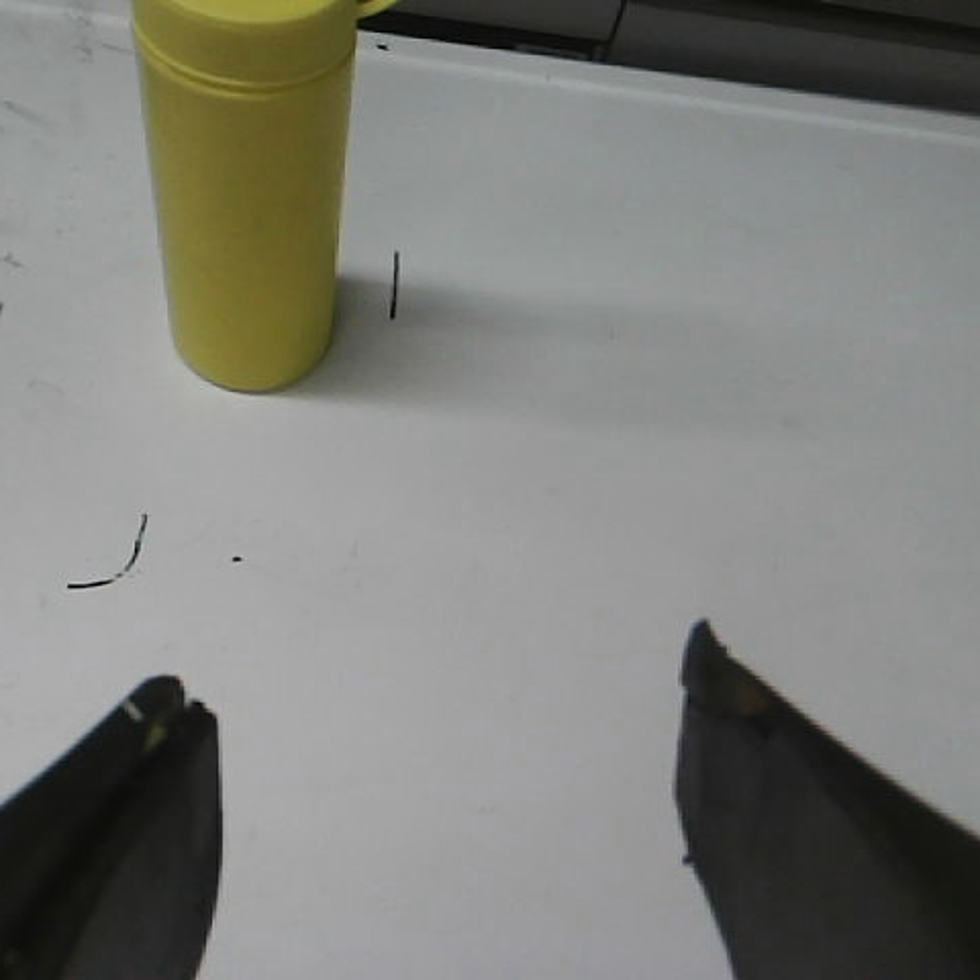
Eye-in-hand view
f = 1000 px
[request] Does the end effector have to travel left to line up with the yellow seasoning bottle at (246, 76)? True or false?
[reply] True.
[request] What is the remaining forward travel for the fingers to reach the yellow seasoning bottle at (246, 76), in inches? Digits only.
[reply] 7.5
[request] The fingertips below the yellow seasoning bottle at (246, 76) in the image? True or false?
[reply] True.
